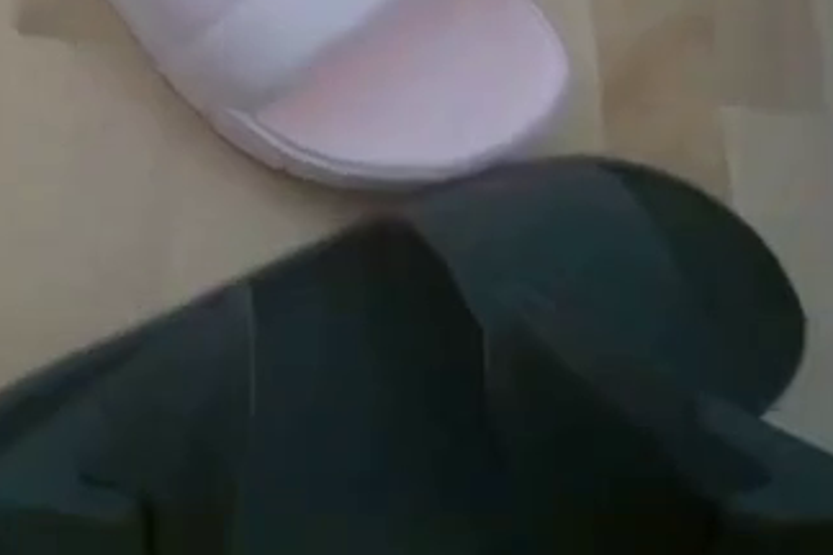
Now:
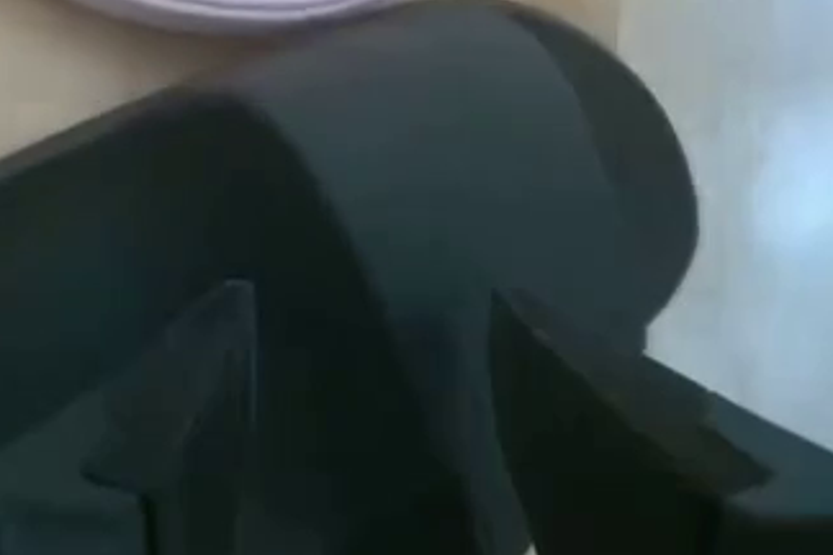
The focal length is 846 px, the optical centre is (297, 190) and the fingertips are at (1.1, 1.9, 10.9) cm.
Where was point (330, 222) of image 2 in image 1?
[456, 292]
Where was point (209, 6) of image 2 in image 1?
[384, 172]
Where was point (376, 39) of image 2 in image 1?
[495, 185]
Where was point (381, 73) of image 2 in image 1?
[491, 201]
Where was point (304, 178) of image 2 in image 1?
[438, 266]
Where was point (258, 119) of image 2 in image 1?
[410, 234]
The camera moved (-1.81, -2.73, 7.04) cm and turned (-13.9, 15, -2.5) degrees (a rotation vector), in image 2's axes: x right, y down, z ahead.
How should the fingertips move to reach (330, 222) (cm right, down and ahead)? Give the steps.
In image 1: (456, 292)
Lens distortion: small
Without the rotation = (456, 292) rotated by (13.9, -15, 2.5) degrees = (232, 87)
Parallax in y = 87 - 222 = -135 px
Pixels from centre = 87 - 190 = -103 px
Depth = (focal length * move down - pixels from centre * move ahead) / parallax = (846 * (-2.73) - (-103) * 7.04) / (-135) = (-2309.58 - (-725.12)) / (-135) = -1584.46 / (-135) = 11.7 cm
Right of the camera = (x - centre x) * depth / focal length = (330 - 297) * 11.7 / 846 = 0.5 cm
Down from the camera = (y - centre y) * depth / focal length = (222 - 190) * 11.7 / 846 = 0.4 cm
Offset = (right, down, depth) - fingertips = (0.5, 0.4, 11.7) - (1.1, 1.9, 10.9) = (-0.6, -1.5, 0.8) cm
Would the fingertips close on that exact spot? maybe
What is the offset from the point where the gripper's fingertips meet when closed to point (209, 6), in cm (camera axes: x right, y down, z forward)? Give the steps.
In image 1: (384, 172)
Lens distortion: small
Without the rotation = (384, 172) rotated by (13.9, -15, 2.5) degrees = (165, -42)
Parallax in y = -42 - 6 = -48 px
Pixels from centre = -42 - 190 = -232 px
Depth = (focal length * move down - pixels from centre * move ahead) / parallax = (846 * (-2.73) - (-232) * 7.04) / (-48) = (-2309.58 - (-1633.28)) / (-48) = -676.3 / (-48) = 14.1 cm
Right of the camera = (x - centre x) * depth / focal length = (209 - 297) * 14.1 / 846 = -1.5 cm
Down from the camera = (y - centre y) * depth / focal length = (6 - 190) * 14.1 / 846 = -3.1 cm
Offset = (right, down, depth) - fingertips = (-1.5, -3.1, 14.1) - (1.1, 1.9, 10.9) = (-2.6, -5.0, 3.2) cm
Would the fingertips close on that exact spot? no
